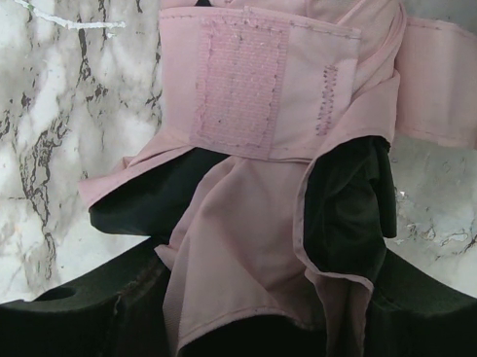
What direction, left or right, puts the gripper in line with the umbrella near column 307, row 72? Going by the photo, right.
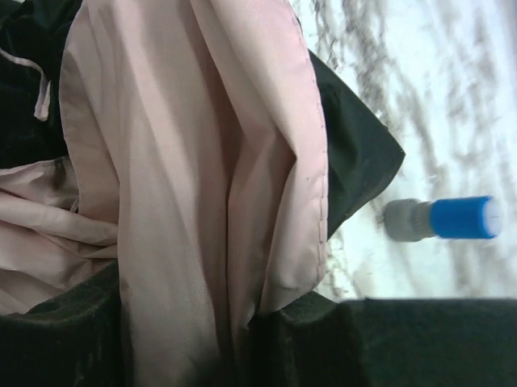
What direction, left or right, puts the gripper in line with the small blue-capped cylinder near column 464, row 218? Going by the photo, right.
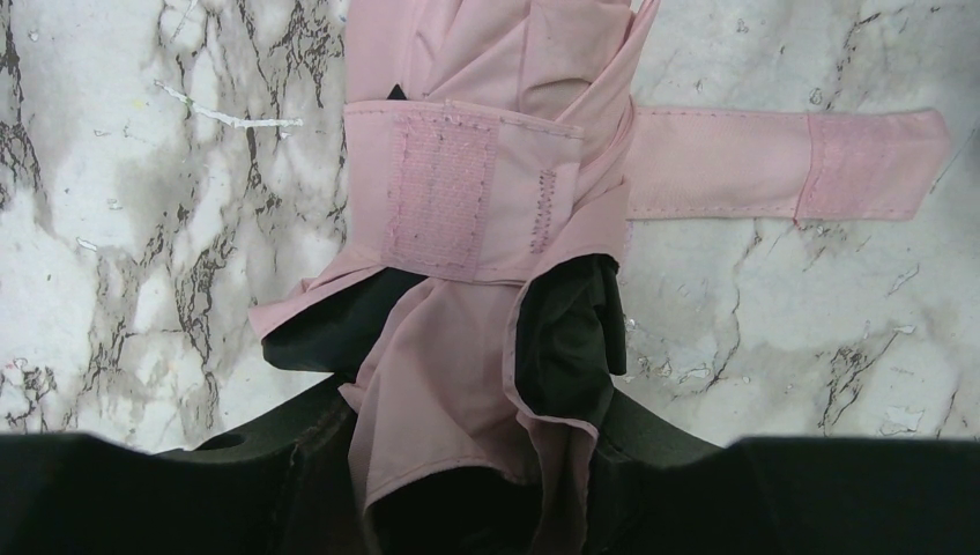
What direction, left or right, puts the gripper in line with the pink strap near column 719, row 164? Going by the photo, right.
